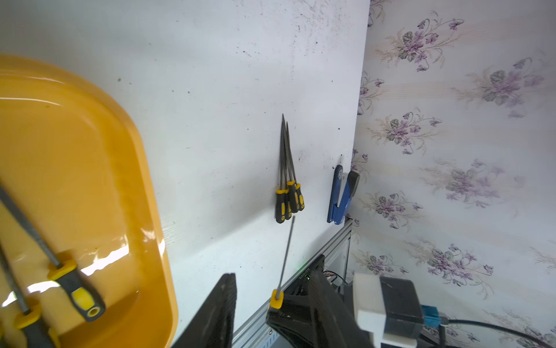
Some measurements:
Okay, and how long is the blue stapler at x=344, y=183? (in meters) 0.135 m
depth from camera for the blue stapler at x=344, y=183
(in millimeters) 540 mm
